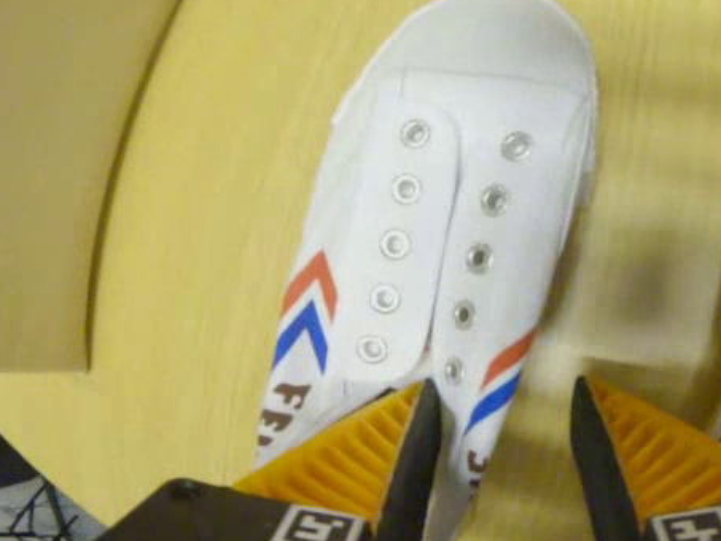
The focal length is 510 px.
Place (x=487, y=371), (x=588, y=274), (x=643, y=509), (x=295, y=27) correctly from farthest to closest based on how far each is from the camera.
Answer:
(x=295, y=27)
(x=588, y=274)
(x=487, y=371)
(x=643, y=509)

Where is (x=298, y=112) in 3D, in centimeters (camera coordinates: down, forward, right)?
(-7.6, 21.4, -3.0)

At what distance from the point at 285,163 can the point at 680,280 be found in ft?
0.533

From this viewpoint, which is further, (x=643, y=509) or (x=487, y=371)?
(x=487, y=371)

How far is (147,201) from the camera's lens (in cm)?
24.6

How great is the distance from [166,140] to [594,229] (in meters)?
0.209

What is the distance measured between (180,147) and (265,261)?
86 millimetres

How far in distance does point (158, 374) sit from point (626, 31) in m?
0.274

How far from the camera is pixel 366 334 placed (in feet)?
0.503

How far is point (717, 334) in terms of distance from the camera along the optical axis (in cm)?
14.0

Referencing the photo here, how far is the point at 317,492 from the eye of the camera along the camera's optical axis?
101 mm

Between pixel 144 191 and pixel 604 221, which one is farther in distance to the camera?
pixel 144 191

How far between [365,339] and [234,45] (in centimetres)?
18.6

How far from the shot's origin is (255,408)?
209 millimetres

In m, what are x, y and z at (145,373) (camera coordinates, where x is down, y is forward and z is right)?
(0.063, 0.238, -0.112)

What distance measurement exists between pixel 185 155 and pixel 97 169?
0.062m

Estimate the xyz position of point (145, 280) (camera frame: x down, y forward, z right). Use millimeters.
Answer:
(11, 240, -108)

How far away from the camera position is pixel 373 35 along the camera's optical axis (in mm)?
204

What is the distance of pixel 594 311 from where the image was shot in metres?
0.158

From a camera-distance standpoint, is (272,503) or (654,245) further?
(654,245)

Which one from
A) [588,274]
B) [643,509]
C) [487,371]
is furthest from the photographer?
[588,274]

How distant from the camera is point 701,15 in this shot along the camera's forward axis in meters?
0.145

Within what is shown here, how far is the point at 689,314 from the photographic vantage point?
14.4 cm
